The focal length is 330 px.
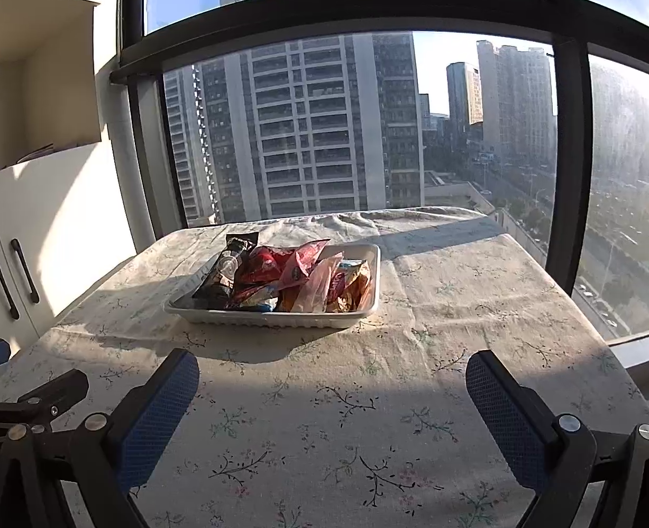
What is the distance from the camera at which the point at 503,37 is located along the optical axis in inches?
22.72

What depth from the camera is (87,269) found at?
23.80 inches

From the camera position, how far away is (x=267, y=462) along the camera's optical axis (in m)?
0.214

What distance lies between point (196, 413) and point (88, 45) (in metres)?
0.900

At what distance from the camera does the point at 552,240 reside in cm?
74.8

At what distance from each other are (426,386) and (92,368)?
1.260ft

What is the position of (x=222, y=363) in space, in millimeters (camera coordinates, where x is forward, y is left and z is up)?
(327, 109, -106)

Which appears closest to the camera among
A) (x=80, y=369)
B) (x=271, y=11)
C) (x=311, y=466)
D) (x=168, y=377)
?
(x=168, y=377)

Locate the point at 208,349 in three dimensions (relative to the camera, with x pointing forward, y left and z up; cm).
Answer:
(34.9, 13.3, -9.8)

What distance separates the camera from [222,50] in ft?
2.121

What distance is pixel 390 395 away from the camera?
266 mm

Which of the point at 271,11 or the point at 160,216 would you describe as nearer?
the point at 271,11

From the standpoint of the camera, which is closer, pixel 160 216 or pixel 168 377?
pixel 168 377

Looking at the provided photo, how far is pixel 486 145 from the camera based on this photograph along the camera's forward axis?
714 millimetres

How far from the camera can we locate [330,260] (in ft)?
1.388

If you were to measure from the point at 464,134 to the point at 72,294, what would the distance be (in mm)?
987

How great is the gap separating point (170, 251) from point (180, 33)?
55.7cm
